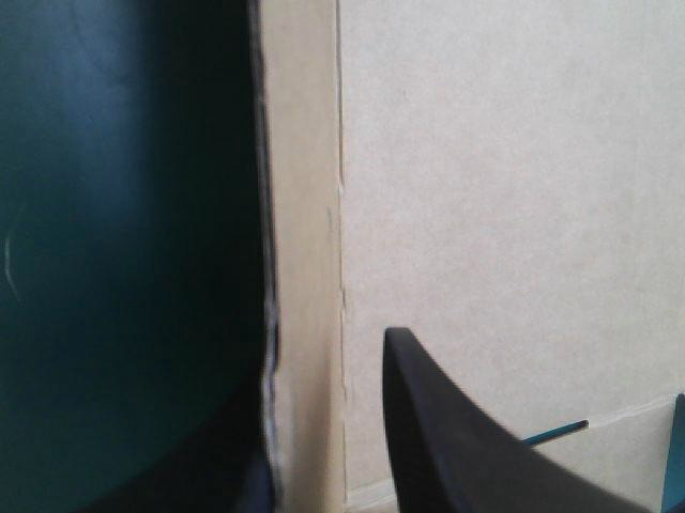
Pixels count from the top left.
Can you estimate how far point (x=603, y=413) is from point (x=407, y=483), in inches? About 7.3 in, straight-line.
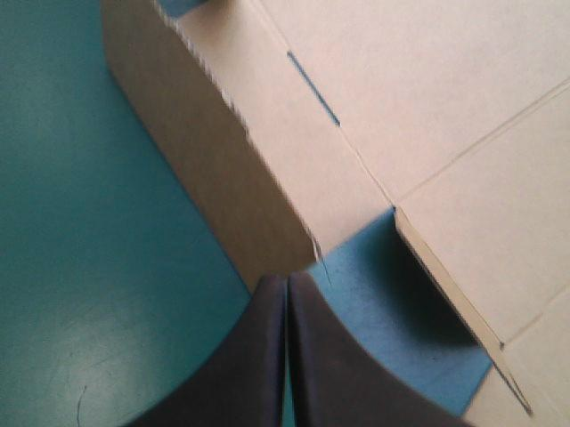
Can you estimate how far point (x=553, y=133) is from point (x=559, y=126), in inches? About 0.3 in, straight-line.
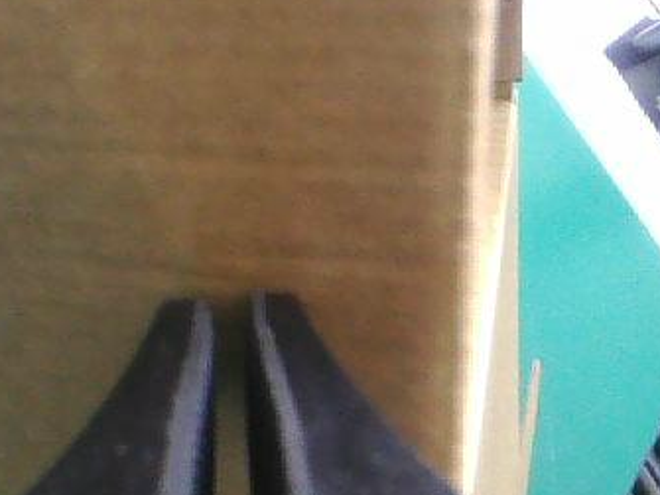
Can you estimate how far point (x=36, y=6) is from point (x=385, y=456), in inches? About 2.4 in, straight-line.
